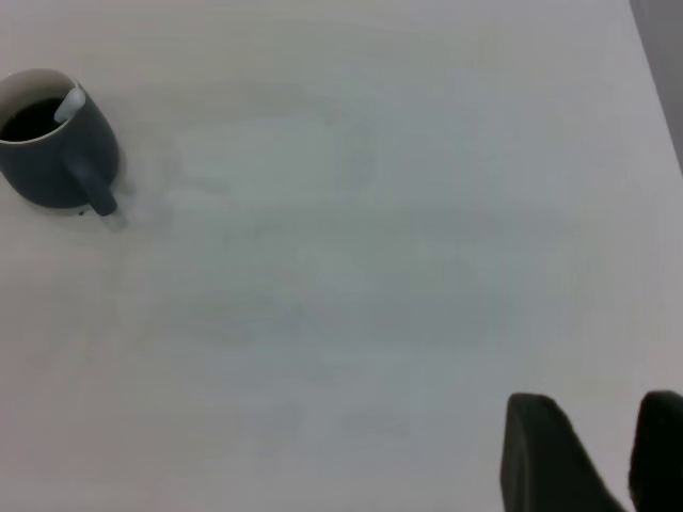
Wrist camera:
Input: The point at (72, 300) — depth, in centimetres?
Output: around 51.4 centimetres
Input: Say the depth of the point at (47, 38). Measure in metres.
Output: around 0.651 metres
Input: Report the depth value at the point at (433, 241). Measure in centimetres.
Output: around 54.6 centimetres
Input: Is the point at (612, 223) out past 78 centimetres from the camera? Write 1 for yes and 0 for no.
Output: 0
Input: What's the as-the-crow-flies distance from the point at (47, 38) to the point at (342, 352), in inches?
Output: around 17.3 inches
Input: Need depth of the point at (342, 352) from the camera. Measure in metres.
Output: around 0.497 metres
